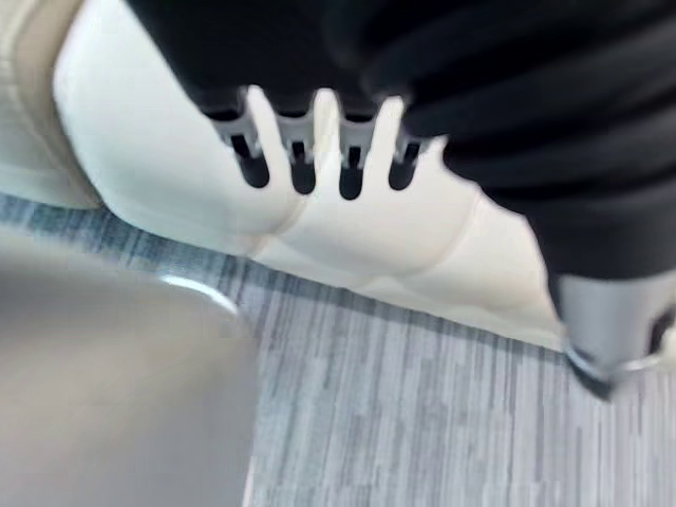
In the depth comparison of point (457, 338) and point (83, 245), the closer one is point (83, 245).
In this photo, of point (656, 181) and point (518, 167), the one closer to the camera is point (518, 167).
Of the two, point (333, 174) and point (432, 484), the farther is point (432, 484).
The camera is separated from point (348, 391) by 69.7 cm.
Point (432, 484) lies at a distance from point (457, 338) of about 35.1 cm.
